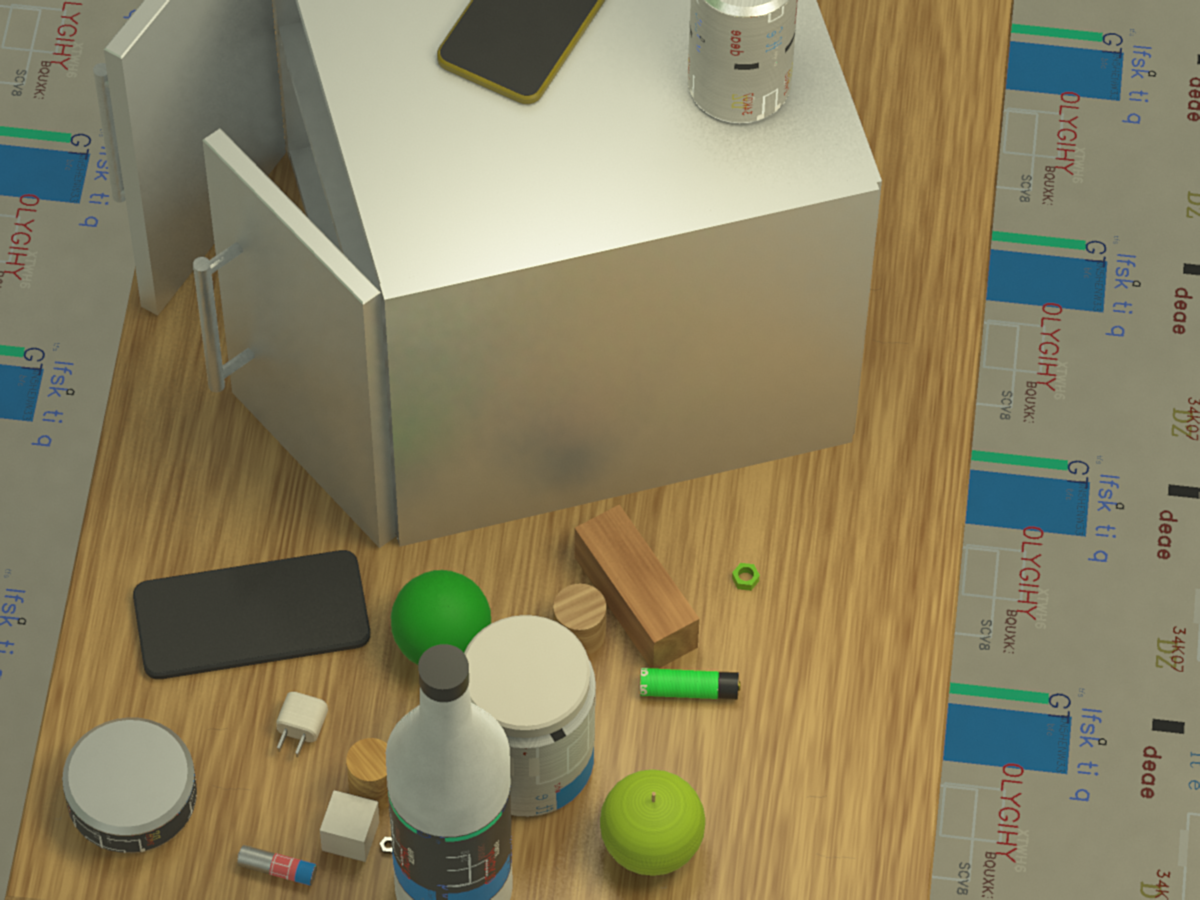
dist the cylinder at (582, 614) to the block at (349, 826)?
0.7 ft.
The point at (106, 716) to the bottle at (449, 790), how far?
1.1 ft.
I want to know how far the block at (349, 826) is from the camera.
9.7 ft.
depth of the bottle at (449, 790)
9.1 ft.
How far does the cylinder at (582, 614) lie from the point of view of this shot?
10.0 ft.
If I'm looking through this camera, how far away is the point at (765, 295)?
9.7 ft.
